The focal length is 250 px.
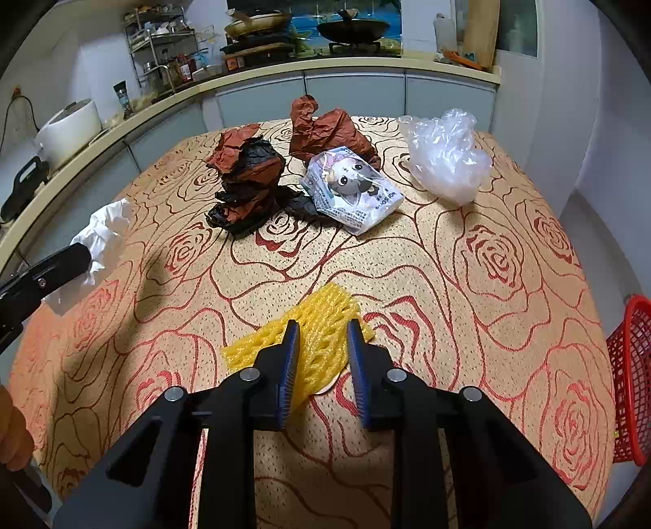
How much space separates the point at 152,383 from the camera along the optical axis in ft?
0.40

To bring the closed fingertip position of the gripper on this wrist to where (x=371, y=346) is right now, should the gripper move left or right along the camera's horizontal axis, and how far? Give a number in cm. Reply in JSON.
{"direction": "right", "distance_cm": 1.9}

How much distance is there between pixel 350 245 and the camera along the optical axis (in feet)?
0.59

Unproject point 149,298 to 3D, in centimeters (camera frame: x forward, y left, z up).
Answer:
(16.6, 14.1, -2.6)

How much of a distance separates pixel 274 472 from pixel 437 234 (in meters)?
0.19

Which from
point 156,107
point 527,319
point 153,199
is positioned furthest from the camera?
point 156,107

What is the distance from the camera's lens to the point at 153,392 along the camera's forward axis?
11.7 cm

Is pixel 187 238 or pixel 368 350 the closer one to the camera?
pixel 368 350

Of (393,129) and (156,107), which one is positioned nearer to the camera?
(393,129)

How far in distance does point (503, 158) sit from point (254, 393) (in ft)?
1.30

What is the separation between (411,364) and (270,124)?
444 millimetres

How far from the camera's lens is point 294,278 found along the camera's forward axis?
166 mm

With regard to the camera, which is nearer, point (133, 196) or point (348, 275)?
point (348, 275)

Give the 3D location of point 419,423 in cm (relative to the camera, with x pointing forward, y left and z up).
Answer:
(5.6, -2.6, -4.3)

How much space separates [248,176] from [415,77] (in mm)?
870

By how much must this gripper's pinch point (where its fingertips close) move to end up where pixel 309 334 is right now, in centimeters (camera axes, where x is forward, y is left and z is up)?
(0.2, 0.9, 0.1)

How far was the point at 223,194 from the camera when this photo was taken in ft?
0.58

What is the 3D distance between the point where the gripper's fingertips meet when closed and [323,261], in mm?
60

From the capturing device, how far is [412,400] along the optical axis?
0.07m

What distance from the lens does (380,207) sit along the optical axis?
178 millimetres

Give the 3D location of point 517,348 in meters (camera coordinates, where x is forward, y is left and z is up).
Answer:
(0.112, -0.118, -0.049)

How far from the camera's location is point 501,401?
0.313 feet

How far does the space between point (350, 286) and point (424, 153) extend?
13.6cm

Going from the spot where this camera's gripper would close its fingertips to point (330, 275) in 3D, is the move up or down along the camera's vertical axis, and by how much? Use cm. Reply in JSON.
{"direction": "up", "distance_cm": 3.1}

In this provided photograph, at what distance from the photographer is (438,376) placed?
11.3cm

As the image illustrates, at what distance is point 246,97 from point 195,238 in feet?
2.82

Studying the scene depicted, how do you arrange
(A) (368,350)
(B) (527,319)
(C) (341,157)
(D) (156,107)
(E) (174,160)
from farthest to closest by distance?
(D) (156,107) → (E) (174,160) → (C) (341,157) → (B) (527,319) → (A) (368,350)
